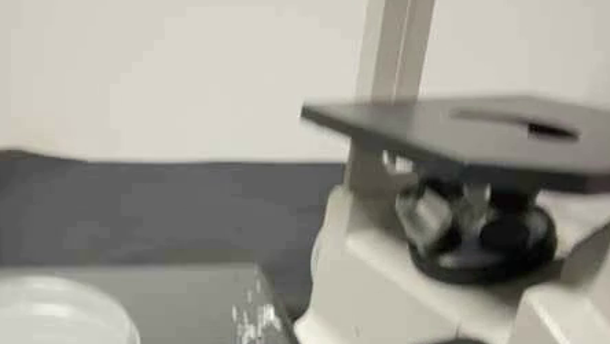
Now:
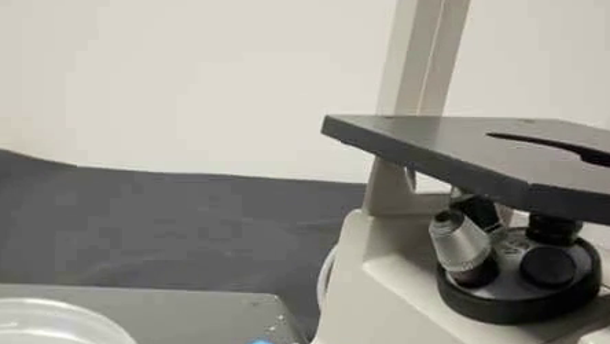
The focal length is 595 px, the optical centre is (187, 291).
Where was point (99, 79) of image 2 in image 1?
[104, 74]
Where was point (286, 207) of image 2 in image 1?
[289, 189]
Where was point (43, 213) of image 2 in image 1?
[55, 208]
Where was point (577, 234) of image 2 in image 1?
[534, 201]
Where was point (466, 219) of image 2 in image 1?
[427, 193]
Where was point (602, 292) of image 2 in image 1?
[557, 254]
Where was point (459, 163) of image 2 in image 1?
[411, 144]
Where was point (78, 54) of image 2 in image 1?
[83, 51]
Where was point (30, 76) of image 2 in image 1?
[38, 75]
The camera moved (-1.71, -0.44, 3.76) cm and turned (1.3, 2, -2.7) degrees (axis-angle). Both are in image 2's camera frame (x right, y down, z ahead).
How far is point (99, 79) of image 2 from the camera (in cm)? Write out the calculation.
Match in image 1: (104, 74)
Lens distortion: small
Without the rotation = (104, 74) rotated by (-1.3, -2, 2.7) degrees = (93, 84)
Shift in x = 93 − 99 = -6 px, too small to triangulate
Estimated depth ≈ 106.6 cm
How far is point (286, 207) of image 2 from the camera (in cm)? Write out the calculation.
Match in image 1: (289, 189)
Lens distortion: small
Without the rotation = (289, 189) rotated by (-1.3, -2, 2.7) degrees = (272, 208)
Shift in x = 272 − 286 = -14 px
Pixels from centre = 272 − 187 = 85 px
Depth = (focal length × move right − pixels from centre × move ahead) ÷ shift = (595 × (-1.71) − 85 × 3.76) ÷ (-14) = (-1017.45 − 319.6) ÷ (-14) = -1337.05 ÷ (-14) = 95.5 cm
